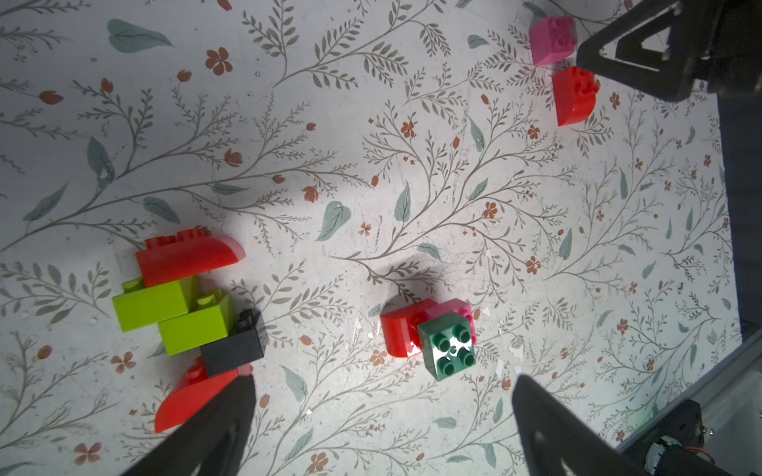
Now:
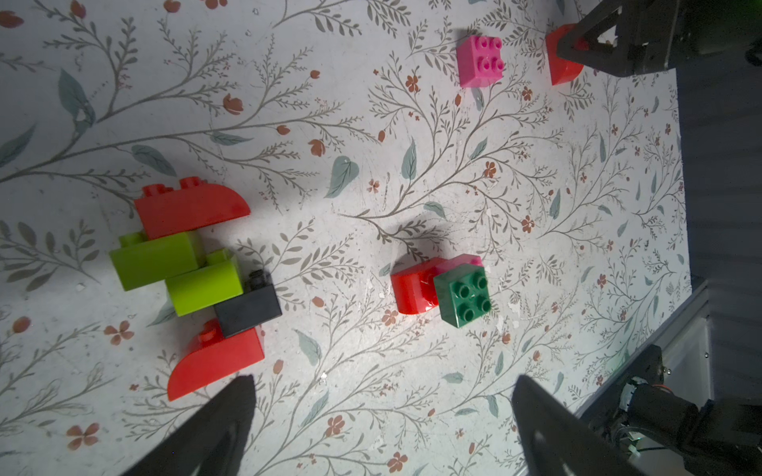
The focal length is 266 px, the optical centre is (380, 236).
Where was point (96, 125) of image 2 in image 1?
[115, 182]
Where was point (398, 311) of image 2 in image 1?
[387, 351]
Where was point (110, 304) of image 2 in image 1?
[117, 337]
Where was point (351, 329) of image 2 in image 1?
[338, 367]
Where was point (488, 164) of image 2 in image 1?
[489, 205]
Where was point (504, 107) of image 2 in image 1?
[507, 147]
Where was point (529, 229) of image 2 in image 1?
[534, 270]
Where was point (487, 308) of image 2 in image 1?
[472, 360]
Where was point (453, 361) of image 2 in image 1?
[446, 405]
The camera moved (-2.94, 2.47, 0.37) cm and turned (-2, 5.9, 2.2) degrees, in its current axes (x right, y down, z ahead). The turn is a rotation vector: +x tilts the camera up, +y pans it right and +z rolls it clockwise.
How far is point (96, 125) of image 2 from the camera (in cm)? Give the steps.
Same point in image 1: (115, 182)
Lens distortion: small
With the camera's turn undone = (115, 182) rotated by (2, -5.9, -2.2) degrees = (49, 177)
Parallax in y = 177 − 125 = 52 px
Pixels from centre = 177 − 236 = -59 px
Depth = (focal length × move down − pixels from centre × move ahead) / parallax = (266 × 2.47 − (-59) × 0.37) / 52 = (657.02 − (-21.83)) / 52 = 678.85 / 52 = 13.1 cm
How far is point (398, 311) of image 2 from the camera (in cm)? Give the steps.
Same point in image 1: (387, 351)
Lens distortion: small
With the camera's turn undone = (387, 351) rotated by (2, -5.9, -2.2) degrees = (364, 340)
Parallax in x = 364 − 398 = -34 px
Pixels from centre = 364 − 380 = -16 px
Depth = (focal length × move right − pixels from centre × move ahead) / parallax = (266 × (-2.94) − (-16) × 0.37) / (-34) = (-782.04 − (-5.92)) / (-34) = -776.12 / (-34) = 22.8 cm
